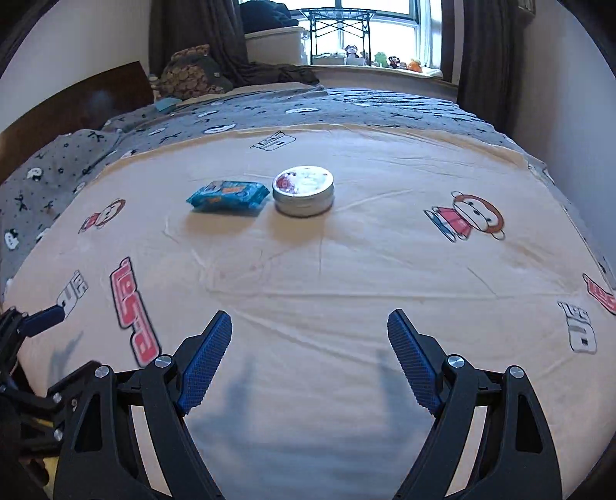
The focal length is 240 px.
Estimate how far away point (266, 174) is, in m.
0.325
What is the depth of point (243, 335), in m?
0.160
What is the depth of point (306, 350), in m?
0.150
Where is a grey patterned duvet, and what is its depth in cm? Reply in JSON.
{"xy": [347, 104], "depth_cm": 61.2}
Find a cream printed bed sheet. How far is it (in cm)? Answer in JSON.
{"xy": [347, 262], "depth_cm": 20.3}
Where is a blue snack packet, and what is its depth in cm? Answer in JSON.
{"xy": [228, 196], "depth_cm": 25.0}
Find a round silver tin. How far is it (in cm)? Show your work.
Location: (303, 190)
Edge pixels: (271, 192), (333, 190)
Apparent size = √((333 - 271)² + (192 - 190)²) = 62 px
Actual size ≈ 6.6 cm
Distance from the camera = focal length · actual size / apparent size = 240 · 6.6 / 62 = 25.5 cm
